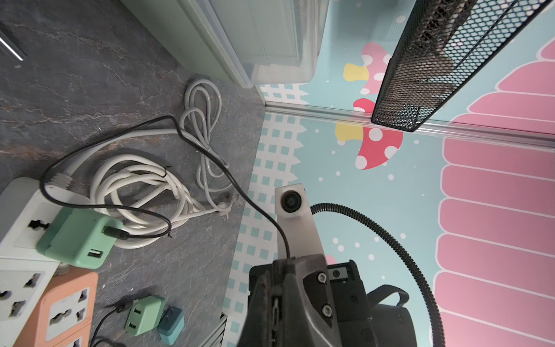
**Estimate the distance between the camera and point (90, 193). [mm] Answer in JSON.**
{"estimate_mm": 227}

**Assess if point (176, 73) is at a larger distance from the camera than point (405, 200). Answer in JSON.**
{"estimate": false}

**Let me know whether point (136, 231) is farther from the camera than 500 millimetres. Answer in JSON.**
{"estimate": false}

**Which object lies further away from the lens, point (167, 264) or point (355, 119)? Answer in JSON.**
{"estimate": "point (355, 119)"}

**Length of the straight line joining point (62, 98) and point (355, 119)? [mm] Answer in JSON.**
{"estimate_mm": 767}

